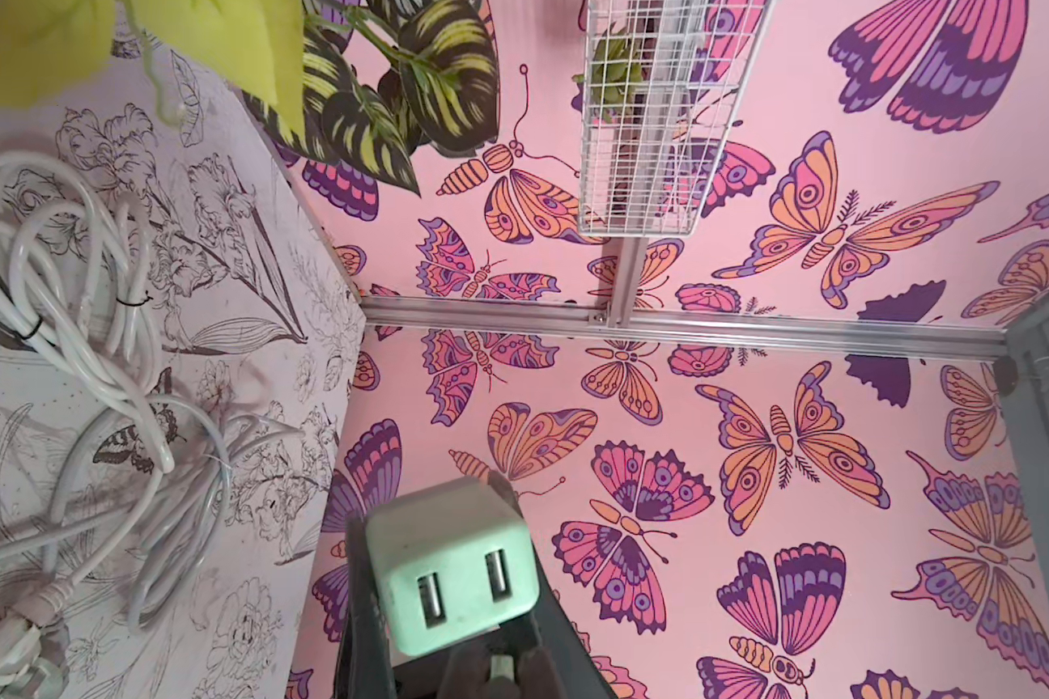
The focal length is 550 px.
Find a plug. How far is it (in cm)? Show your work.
Pixel: (451, 548)
Opposite edges: (378, 588), (528, 532)
Span in the image = √((528 - 378)² + (588 - 532)²) = 160 px
Real span ≈ 4.0 cm
Distance from the camera = focal length × real span / span in the image = 550 × 4.0 / 160 = 13.8 cm
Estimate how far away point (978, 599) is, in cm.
67.7
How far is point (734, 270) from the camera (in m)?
0.729
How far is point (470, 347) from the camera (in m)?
0.868
